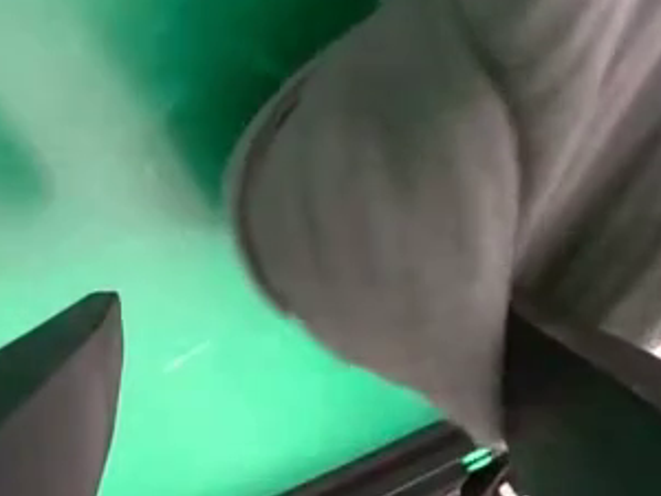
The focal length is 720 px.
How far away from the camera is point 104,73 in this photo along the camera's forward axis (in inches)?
4.06

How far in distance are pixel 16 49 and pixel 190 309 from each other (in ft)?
0.24

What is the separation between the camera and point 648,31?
0.316 feet

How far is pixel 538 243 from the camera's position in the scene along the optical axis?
0.11 m

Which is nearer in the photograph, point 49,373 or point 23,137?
point 49,373

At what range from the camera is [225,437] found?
0.20 m

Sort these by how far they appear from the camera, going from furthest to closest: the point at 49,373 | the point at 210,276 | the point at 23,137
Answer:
the point at 210,276 → the point at 23,137 → the point at 49,373

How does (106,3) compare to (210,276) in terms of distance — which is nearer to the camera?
(106,3)

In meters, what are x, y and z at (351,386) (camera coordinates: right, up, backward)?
(0.006, -0.042, -0.222)

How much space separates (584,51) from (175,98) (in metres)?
0.06

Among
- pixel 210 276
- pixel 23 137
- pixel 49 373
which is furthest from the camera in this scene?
pixel 210 276

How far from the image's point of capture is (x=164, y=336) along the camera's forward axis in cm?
15.4

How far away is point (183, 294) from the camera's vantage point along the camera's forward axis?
5.83 inches

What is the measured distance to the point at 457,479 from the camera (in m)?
0.29

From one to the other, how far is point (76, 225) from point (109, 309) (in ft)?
0.11

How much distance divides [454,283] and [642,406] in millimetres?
28

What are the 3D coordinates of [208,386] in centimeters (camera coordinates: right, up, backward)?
(-3.1, -3.4, -17.8)

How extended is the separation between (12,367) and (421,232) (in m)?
0.05

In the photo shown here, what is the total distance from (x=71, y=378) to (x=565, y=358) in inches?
2.29

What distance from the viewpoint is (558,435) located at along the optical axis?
94mm

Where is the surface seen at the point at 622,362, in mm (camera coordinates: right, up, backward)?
(32, -13, -85)

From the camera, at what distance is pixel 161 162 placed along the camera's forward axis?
0.397 ft
